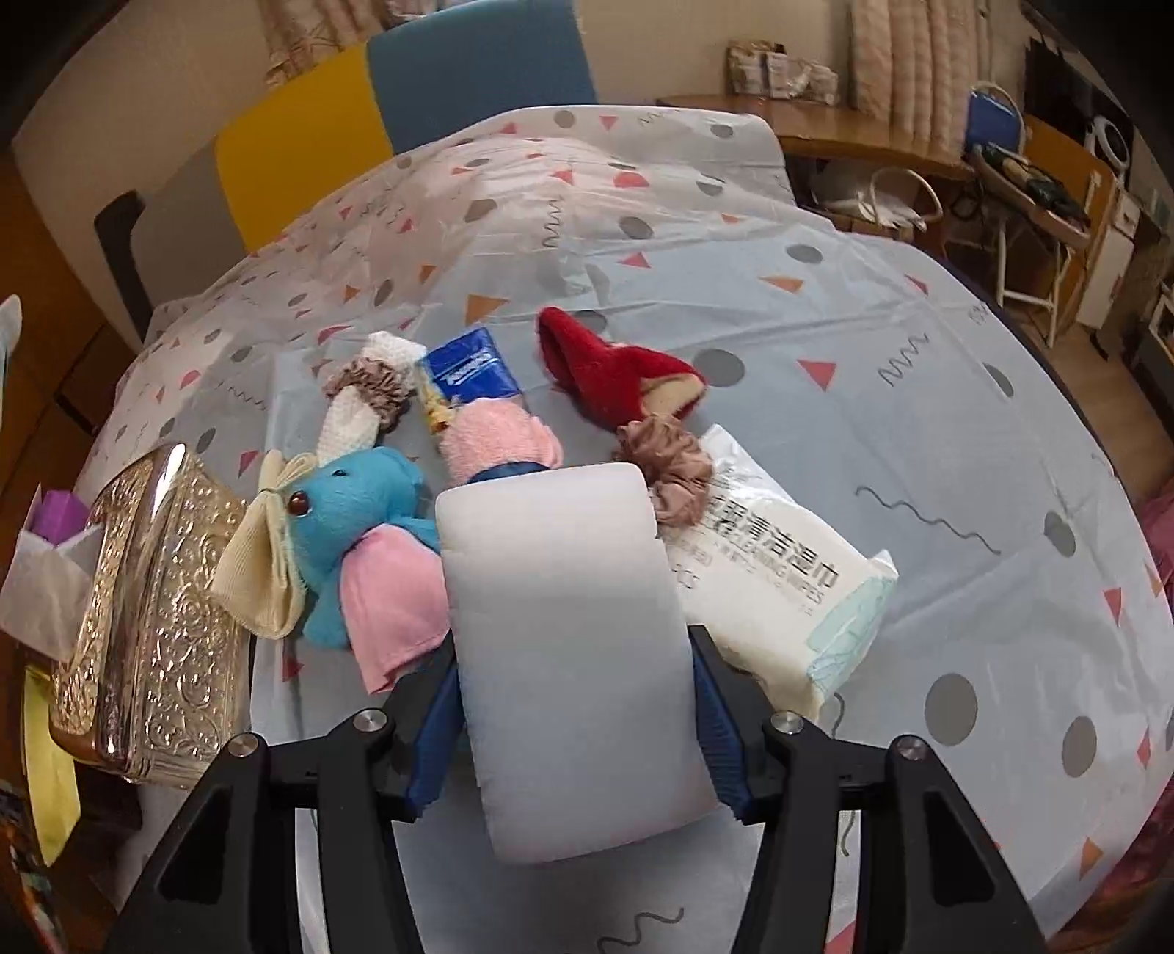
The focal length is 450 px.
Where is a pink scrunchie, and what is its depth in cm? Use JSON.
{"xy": [491, 432], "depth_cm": 20.1}
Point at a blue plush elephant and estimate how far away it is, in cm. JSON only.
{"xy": [360, 492], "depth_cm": 17.6}
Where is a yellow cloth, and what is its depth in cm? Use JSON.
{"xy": [258, 584], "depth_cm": 18.0}
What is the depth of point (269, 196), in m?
0.573
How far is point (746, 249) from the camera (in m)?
0.306
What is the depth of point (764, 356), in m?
0.242
